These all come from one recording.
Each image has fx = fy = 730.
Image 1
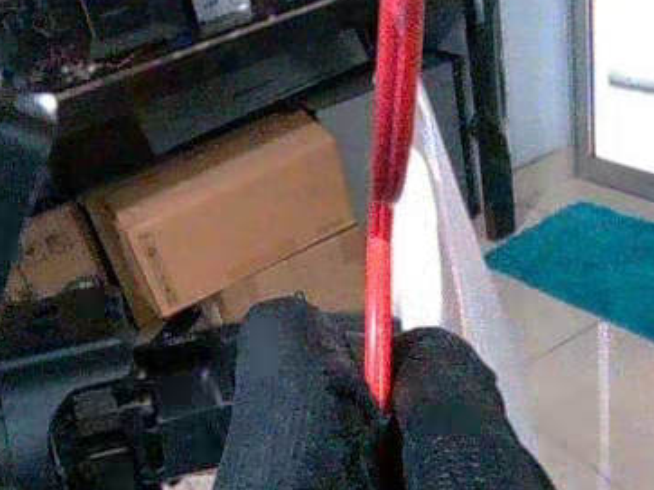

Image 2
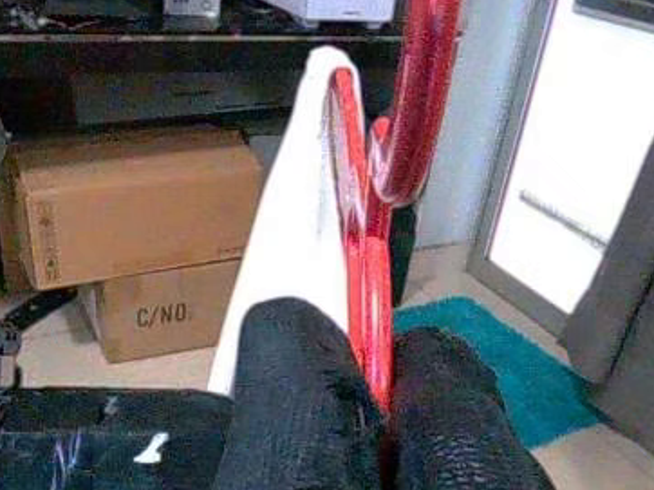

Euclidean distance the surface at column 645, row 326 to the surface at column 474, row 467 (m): 1.31
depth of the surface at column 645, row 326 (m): 1.25
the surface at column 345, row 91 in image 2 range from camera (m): 0.14
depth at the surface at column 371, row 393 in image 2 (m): 0.08
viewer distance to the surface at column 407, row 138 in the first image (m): 0.08
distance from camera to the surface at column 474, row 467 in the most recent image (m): 0.06
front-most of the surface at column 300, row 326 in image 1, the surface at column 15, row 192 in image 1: surface at column 300, row 326 in image 1
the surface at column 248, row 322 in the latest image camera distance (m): 0.10
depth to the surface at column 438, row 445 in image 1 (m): 0.07
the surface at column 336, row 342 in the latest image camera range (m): 0.08
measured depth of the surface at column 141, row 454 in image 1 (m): 0.17
